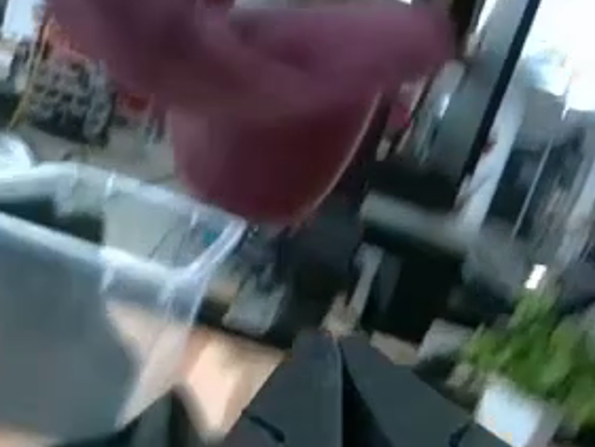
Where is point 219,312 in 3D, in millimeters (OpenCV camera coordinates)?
(-96, 109, 834)

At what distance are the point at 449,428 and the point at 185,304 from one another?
47.3 cm

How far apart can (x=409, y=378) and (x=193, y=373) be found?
64.0cm

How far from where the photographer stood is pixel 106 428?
0.499m

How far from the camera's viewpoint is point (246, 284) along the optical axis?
902mm

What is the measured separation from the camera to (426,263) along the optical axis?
3.665 ft

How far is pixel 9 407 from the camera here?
19.09 inches

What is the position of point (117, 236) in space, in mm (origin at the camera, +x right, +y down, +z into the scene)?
(-197, 14, 744)

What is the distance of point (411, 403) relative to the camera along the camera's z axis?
0.079 m

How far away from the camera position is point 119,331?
0.480m

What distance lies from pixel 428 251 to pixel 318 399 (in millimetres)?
1050

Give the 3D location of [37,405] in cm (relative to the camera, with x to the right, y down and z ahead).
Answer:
(-18.9, 13.2, 48.7)

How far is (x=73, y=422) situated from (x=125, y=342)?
7.7cm

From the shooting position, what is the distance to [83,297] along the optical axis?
46.9cm

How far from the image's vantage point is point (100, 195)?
73.7 centimetres

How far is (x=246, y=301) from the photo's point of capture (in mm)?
867
